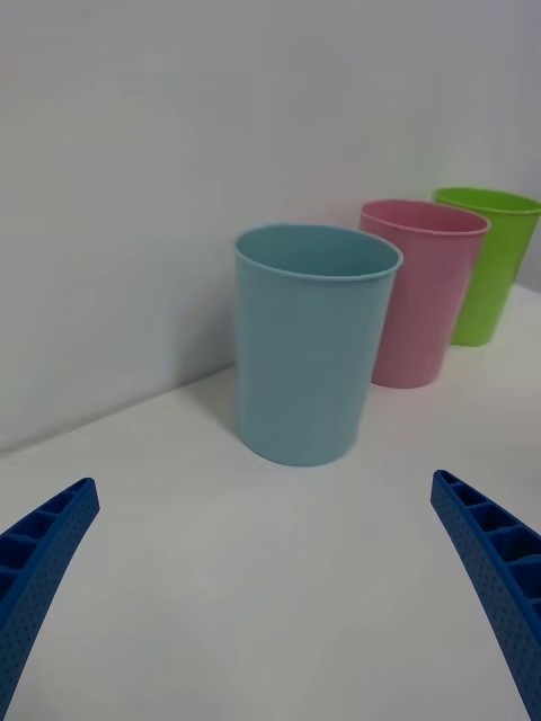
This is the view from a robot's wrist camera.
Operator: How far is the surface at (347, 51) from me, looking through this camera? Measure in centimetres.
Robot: 52.4 centimeters.
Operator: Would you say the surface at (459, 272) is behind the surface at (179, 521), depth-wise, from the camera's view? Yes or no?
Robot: Yes.
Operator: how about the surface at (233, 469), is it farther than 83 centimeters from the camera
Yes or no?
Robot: No.
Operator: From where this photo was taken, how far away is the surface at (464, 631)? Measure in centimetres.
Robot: 33.6 centimeters.
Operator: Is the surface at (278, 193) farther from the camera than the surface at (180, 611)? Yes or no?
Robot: Yes.
